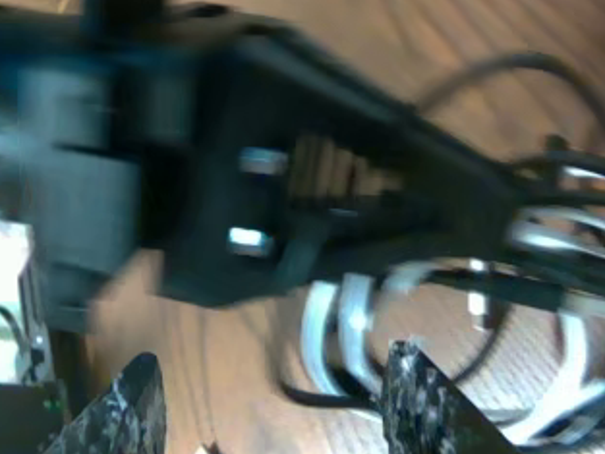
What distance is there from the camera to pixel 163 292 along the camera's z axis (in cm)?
15.4

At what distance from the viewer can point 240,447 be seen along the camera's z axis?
0.39m

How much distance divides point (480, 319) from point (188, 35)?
0.682 ft

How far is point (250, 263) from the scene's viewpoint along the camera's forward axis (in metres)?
0.15

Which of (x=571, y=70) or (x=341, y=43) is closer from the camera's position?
(x=571, y=70)

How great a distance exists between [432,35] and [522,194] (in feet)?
0.73

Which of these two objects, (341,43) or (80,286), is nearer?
(80,286)

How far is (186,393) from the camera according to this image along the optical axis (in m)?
0.44

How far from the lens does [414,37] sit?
0.36 m

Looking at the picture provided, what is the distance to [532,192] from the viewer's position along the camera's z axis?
0.15 meters

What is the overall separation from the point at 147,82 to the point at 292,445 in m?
0.28

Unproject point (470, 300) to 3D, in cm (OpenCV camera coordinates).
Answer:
(7.7, 3.3, 29.9)

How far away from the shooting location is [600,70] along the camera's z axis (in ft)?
0.91

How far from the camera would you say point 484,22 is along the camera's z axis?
1.075 ft

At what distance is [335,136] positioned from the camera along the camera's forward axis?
5.56 inches

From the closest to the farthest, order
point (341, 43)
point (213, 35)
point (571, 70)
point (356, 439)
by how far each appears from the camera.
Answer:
point (213, 35) < point (571, 70) < point (356, 439) < point (341, 43)

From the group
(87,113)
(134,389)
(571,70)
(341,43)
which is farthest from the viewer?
(341,43)

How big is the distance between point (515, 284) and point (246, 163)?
0.08 m

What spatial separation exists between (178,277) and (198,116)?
0.136 ft

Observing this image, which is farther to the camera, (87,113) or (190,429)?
(190,429)

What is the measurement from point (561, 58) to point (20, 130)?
0.25 m

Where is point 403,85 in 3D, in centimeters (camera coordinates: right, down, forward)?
(5.7, -8.1, 35.8)

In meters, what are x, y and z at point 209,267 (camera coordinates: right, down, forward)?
(-0.022, 0.010, 0.149)
